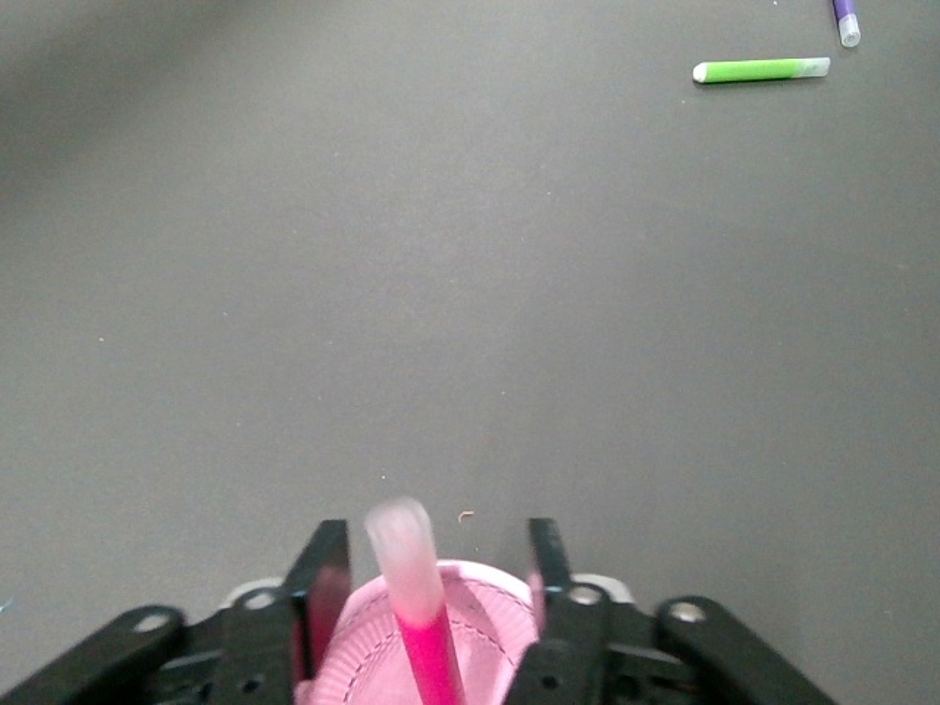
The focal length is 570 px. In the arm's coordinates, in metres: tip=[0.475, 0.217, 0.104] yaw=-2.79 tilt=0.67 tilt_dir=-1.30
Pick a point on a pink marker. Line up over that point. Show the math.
Pink marker: pixel (414, 602)
Spot straight below the gripper: (438, 574)
Offset right in the picture ≈ -0.007 m
Offset up in the picture ≈ -0.010 m
Picture right, in the arm's axes = (cos(yaw), sin(yaw)) = (cos(-2.79), sin(-2.79)) = (-0.939, -0.344)
Picture up, in the arm's axes = (-sin(yaw), cos(yaw)) = (0.344, -0.939)
Move = offset right × picture right + offset up × picture up = -0.007 × (-0.939, -0.344) + (-0.010) × (0.344, -0.939) = (0.003, 0.012) m
New position = tip + move = (0.475, 0.217) + (0.003, 0.012) = (0.478, 0.229) m
Length of the move = √(0.003² + 0.012²) = 0.012 m
Lined up before moving (within 0.02 m)? 0.012 < 0.02, so yes
